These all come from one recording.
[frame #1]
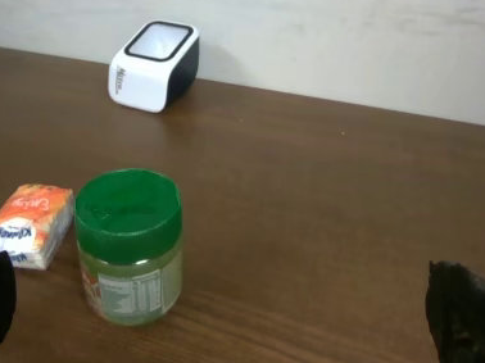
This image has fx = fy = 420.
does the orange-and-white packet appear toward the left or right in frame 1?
left
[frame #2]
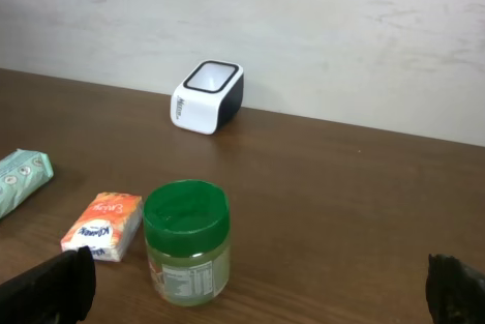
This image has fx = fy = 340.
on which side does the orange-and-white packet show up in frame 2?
left
